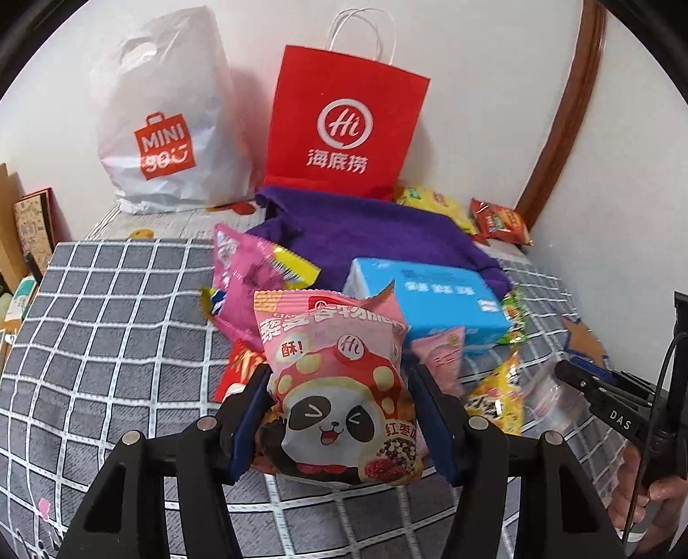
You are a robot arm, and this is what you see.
which farther the red paper bag @ (347, 120) vs the pink panda snack bag @ (335, 387) = the red paper bag
Euclidean the red paper bag @ (347, 120)–the white plastic bag @ (168, 120) = 0.264 metres
point (409, 107) rearward offset from point (394, 377) = 0.269 metres
the purple cloth @ (360, 235) z distance from camera = 0.410 metres
